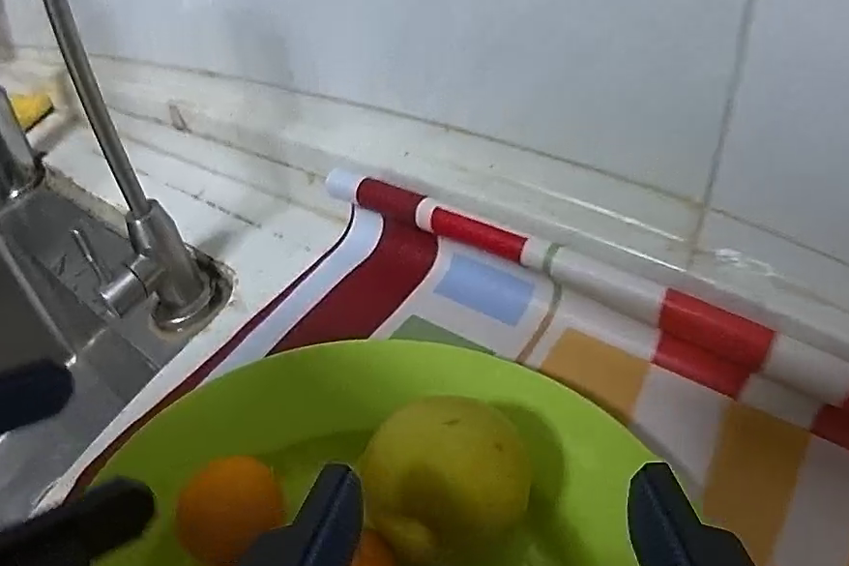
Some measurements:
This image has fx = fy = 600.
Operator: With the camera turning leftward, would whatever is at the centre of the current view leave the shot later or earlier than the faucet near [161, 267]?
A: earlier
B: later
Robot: A
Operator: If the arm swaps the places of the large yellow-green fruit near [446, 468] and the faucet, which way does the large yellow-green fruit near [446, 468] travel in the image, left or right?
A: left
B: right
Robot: A
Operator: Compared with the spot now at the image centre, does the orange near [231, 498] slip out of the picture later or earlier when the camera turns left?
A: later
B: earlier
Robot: A
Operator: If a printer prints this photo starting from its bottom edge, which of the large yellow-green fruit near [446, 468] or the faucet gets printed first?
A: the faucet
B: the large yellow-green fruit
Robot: B
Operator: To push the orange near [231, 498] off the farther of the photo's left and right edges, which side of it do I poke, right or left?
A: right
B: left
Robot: B
